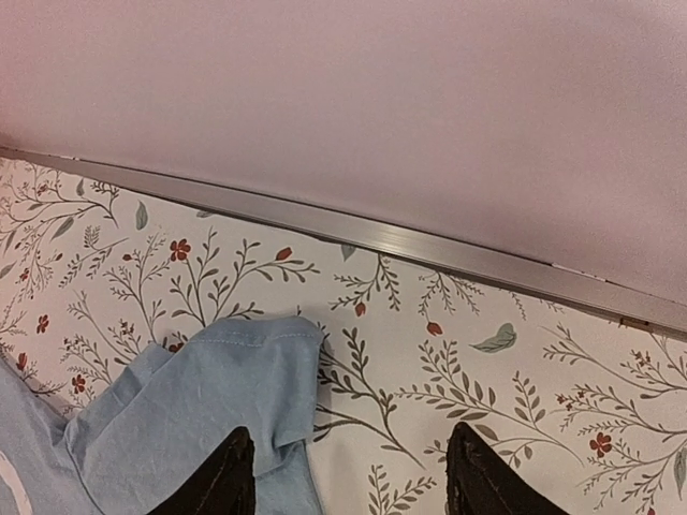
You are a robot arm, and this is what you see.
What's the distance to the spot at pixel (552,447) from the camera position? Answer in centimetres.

About 15.8 centimeters.

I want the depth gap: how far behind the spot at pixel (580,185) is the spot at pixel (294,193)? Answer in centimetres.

Roughly 8.2 centimeters.

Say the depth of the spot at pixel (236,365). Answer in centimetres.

19.1 centimeters from the camera.

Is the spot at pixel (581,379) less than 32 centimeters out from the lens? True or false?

True

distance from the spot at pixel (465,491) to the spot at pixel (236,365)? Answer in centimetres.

Estimated: 14.7 centimeters.

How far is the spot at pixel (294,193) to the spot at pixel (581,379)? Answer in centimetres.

Around 22.1 centimeters, point to point.

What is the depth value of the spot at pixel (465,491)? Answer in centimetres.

Estimated at 7.5 centimeters.

